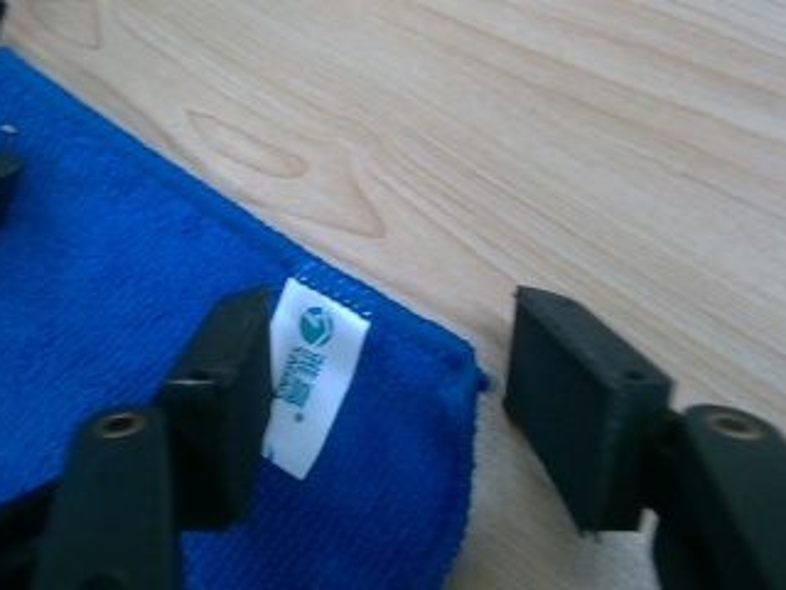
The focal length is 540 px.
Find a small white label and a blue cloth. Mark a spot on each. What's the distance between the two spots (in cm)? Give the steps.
Small white label: at (318, 333), depth ≈ 9.0 cm
Blue cloth: at (3, 335), depth ≈ 9.7 cm
Gap in the image plane ≈ 5.8 cm
Depth gap = 9.7 - 9.0 = 0.7 cm
Total distance = √(gap in the image plane² + depth gap²) = √(5.8² + 0.7²) = 5.8 cm
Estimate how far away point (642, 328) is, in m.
0.112
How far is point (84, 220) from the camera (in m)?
0.107
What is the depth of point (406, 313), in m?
0.091
